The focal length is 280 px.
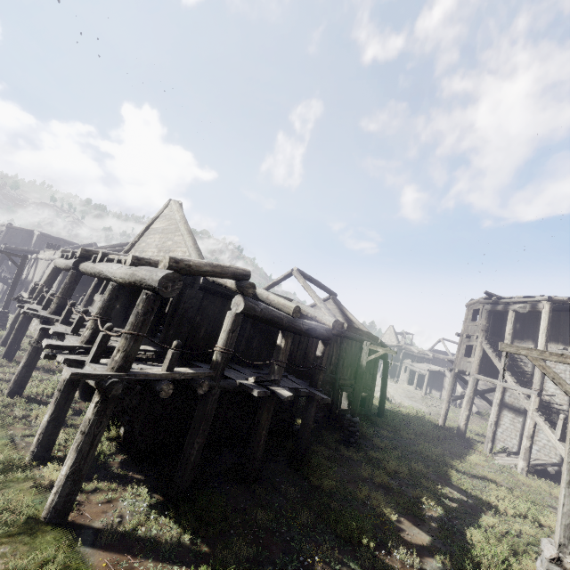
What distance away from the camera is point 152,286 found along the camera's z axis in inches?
240

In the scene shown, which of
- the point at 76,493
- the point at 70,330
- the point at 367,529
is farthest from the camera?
the point at 70,330

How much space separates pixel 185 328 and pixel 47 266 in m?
21.0

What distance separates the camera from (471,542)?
793 cm

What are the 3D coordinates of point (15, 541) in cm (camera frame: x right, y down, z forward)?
(-427, 406, 452)

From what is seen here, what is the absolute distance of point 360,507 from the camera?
27.5 ft

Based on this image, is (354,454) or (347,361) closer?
(354,454)

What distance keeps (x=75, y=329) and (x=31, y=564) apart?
5661 millimetres

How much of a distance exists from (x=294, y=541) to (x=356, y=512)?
1.92 m

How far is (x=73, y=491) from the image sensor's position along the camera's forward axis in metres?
5.28

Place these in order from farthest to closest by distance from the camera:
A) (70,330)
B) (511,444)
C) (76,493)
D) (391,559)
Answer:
(511,444), (70,330), (391,559), (76,493)

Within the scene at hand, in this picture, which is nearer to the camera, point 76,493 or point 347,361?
point 76,493

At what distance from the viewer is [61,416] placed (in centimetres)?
709

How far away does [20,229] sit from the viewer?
109ft

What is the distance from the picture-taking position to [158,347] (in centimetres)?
909

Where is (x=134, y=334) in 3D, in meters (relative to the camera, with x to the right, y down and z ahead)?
(-3.13, 1.03, 5.91)

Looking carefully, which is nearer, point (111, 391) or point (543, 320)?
point (111, 391)

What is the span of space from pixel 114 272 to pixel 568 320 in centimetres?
2395

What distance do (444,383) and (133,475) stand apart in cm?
3550

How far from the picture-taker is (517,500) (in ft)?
36.0

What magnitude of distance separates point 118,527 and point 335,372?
11.6 meters

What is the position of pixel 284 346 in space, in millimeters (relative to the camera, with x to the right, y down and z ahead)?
(-14, 1999, 9203)

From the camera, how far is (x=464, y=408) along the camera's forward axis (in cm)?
2016
